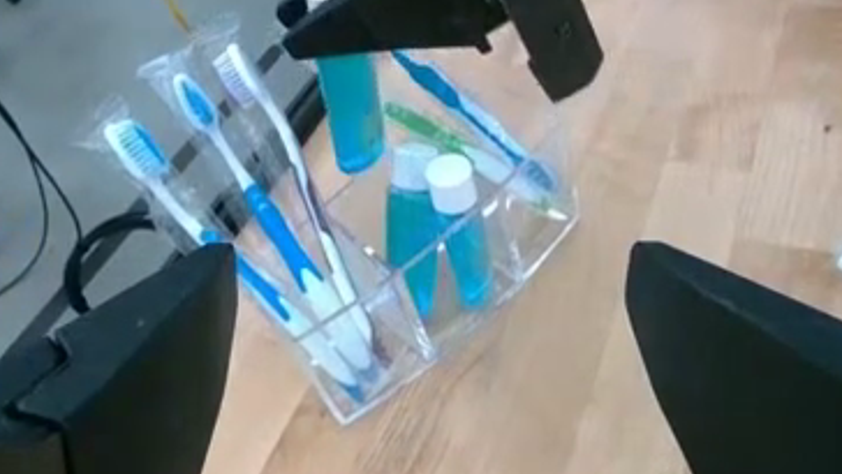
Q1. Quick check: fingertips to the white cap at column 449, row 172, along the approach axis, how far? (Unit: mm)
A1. 234mm.

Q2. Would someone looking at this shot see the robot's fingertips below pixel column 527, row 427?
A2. No.

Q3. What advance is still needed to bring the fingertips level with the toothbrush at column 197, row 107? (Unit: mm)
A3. 237mm.

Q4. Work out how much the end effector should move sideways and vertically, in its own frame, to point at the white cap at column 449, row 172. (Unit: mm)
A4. Right by 32mm, then down by 83mm.

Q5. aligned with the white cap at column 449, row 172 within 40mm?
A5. No.

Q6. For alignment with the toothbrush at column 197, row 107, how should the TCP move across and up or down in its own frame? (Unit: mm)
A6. Left by 87mm, then down by 51mm.

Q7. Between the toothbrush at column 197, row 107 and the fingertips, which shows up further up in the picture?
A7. The toothbrush at column 197, row 107.

